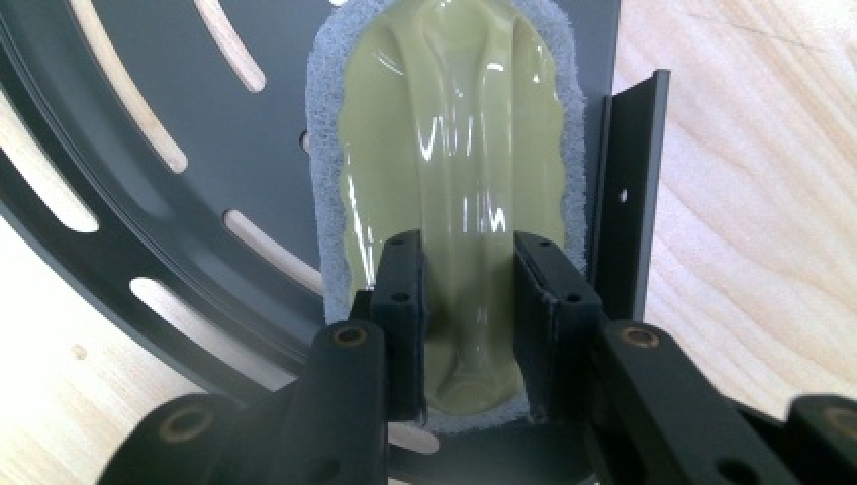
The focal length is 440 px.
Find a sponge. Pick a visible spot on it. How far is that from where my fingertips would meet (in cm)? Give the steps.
Where the fingertips would meet: at (462, 267), depth ≈ 11.2 cm
Sponge: at (332, 116), depth ≈ 13.4 cm
Ahead = object depth - fingertip depth = 13.4 - 11.2 = 2.2 cm
Right of the fingertips ≈ -3.8 cm
Down from the fingertips ≈ -4.5 cm
Straight-line distance = √(ahead² + right² + down²) = √(2.2² + (-3.8)² + (-4.5)²) = 6.3 cm
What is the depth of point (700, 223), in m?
0.152
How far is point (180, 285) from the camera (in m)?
0.156
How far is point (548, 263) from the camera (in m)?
0.088
